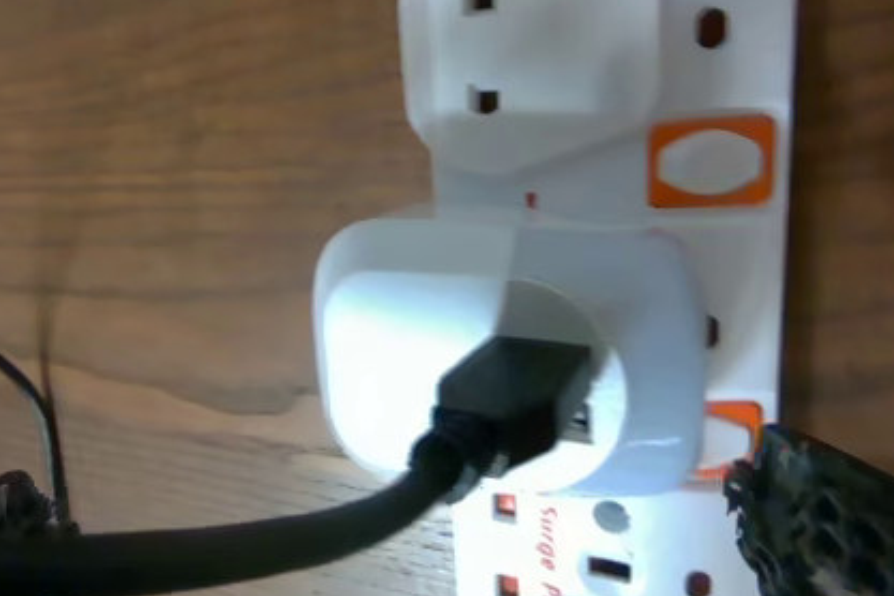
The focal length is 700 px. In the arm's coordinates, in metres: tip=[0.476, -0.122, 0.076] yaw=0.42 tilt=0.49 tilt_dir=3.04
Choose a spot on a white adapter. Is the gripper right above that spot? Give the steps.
White adapter: pixel (517, 331)
Where the gripper would land: (441, 422)
Gap right in the picture ≈ 0.014 m
Gap up in the picture ≈ 0.020 m
Picture right, in the arm's axes = (cos(yaw), sin(yaw)) = (cos(0.42), sin(0.42)) = (0.913, 0.408)
Picture up, in the arm's axes = (-sin(yaw), cos(yaw)) = (-0.408, 0.913)
Move = gap right × picture right + gap up × picture up = 0.014 × (0.913, 0.408) + 0.020 × (-0.408, 0.913) = (0.005, 0.024) m
Target = tip + move = (0.476, -0.122) + (0.005, 0.024) = (0.481, -0.098) m
Distance to move = √(0.005² + 0.024²) = 0.025 m
Lined up (within 0.02 m)? 0.025 ≥ 0.02, so no
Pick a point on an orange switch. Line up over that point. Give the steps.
Orange switch: pixel (712, 161)
Where the gripper would land: (441, 422)
Gap right in the picture ≈ 0.040 m
Gap up in the picture ≈ 0.045 m
Picture right, in the arm's axes = (cos(yaw), sin(yaw)) = (cos(0.42), sin(0.42)) = (0.913, 0.408)
Picture up, in the arm's axes = (-sin(yaw), cos(yaw)) = (-0.408, 0.913)
Move = gap right × picture right + gap up × picture up = 0.040 × (0.913, 0.408) + 0.045 × (-0.408, 0.913) = (0.018, 0.057) m
Target = tip + move = (0.476, -0.122) + (0.018, 0.057) = (0.494, -0.065) m
Distance to move = √(0.018² + 0.057²) = 0.060 m
Already lined up (within 0.02 m)? 0.060 ≥ 0.02, so no
